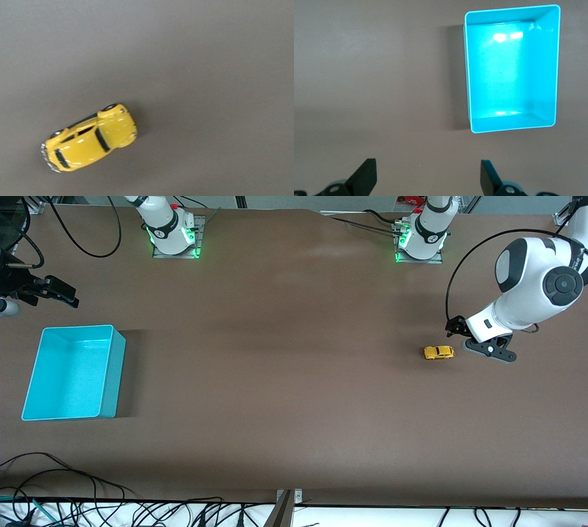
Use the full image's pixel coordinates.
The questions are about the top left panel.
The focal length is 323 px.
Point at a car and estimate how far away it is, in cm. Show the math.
Position in the image: (91, 137)
Endpoints: (47, 160), (133, 118)
Apparent span = √((133 − 47)² + (160 − 118)²) = 96 px
True span ≈ 10.7 cm
Depth = focal length × true span / apparent span = 323 × 10.7 / 96 = 36.0 cm
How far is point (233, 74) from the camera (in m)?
0.367
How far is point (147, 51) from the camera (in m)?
0.358
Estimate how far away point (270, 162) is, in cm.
39.4
